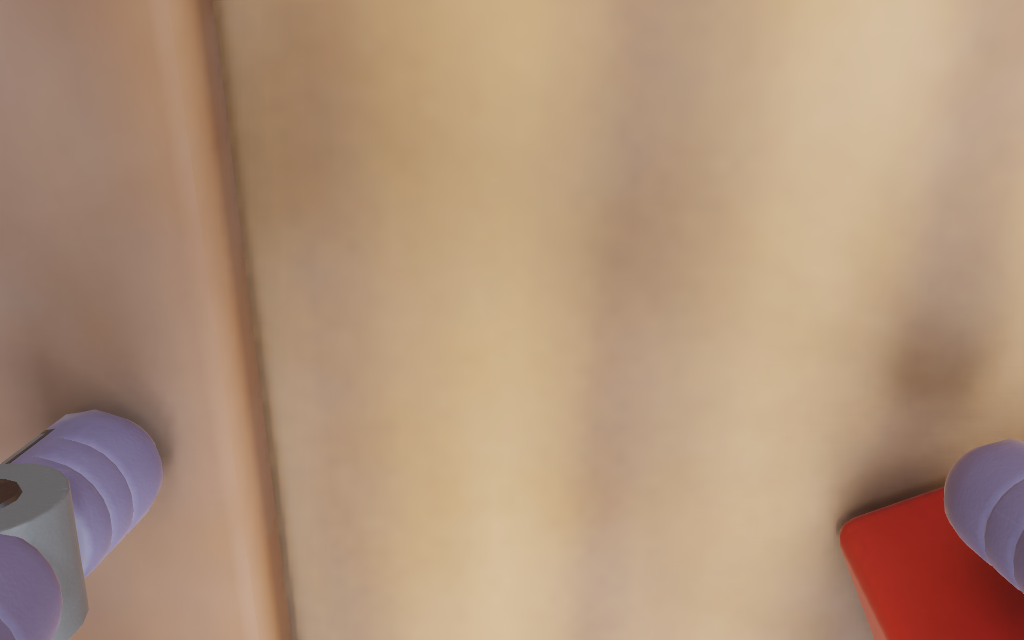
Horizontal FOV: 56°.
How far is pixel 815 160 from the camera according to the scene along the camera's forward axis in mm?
140

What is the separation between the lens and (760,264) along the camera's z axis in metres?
0.146

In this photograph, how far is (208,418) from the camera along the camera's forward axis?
0.140 meters

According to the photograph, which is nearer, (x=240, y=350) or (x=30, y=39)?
(x=30, y=39)

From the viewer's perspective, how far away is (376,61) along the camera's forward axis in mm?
134

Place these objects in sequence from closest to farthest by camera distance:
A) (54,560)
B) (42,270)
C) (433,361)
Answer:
1. (54,560)
2. (42,270)
3. (433,361)

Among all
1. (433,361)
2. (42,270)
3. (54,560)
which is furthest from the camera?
(433,361)

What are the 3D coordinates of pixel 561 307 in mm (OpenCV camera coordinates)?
(8, -2, 149)

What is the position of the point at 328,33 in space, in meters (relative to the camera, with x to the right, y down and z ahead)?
(-0.025, -0.039, 0.132)

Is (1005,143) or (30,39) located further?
(1005,143)

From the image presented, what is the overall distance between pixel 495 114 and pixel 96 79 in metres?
0.052

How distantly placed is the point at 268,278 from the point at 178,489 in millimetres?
34

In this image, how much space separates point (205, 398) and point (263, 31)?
5.2 centimetres

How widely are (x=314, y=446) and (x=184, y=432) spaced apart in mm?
24

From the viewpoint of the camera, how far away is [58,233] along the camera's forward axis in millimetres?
128

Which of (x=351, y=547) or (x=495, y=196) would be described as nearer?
(x=495, y=196)

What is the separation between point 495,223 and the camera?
5.65 inches

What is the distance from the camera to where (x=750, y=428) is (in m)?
0.158

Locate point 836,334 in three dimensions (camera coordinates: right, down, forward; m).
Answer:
(0.051, 0.002, 0.151)

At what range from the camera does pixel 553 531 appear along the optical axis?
0.167 meters

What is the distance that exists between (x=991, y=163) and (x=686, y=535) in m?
0.076

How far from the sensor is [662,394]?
0.510 feet

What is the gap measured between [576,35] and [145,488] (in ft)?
0.277
